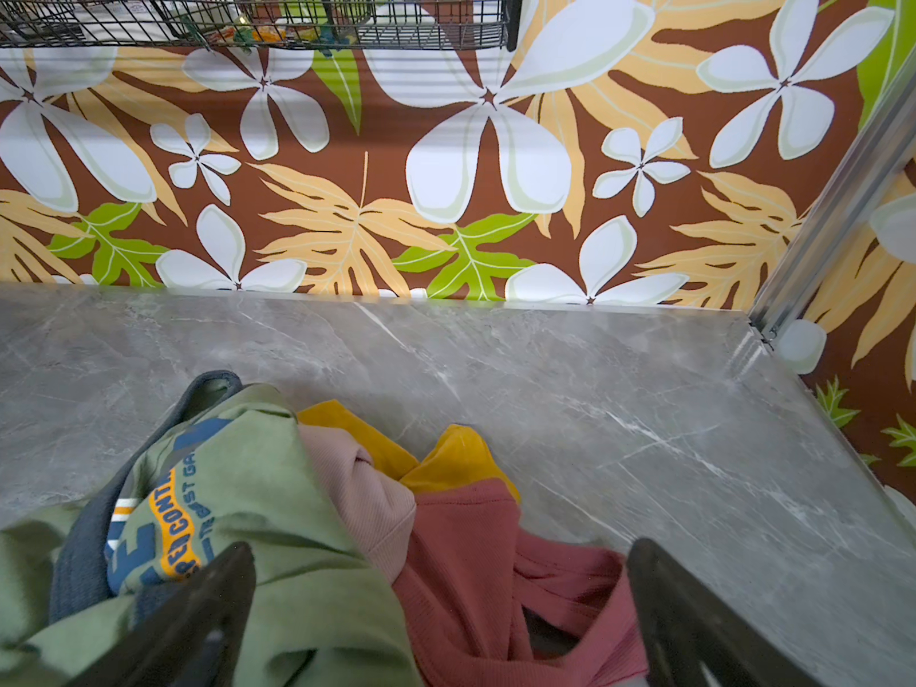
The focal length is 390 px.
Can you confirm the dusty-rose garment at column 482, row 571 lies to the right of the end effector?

Yes

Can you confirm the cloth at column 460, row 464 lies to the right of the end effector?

Yes

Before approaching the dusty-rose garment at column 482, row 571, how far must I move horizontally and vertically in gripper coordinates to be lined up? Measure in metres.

0.027 m right and 0.121 m down

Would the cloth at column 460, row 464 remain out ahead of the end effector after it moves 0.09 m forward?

Yes

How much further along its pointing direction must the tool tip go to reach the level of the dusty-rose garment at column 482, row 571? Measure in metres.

0.080 m

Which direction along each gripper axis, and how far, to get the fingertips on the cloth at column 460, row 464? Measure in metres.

0.020 m right, 0.135 m down and 0.175 m forward

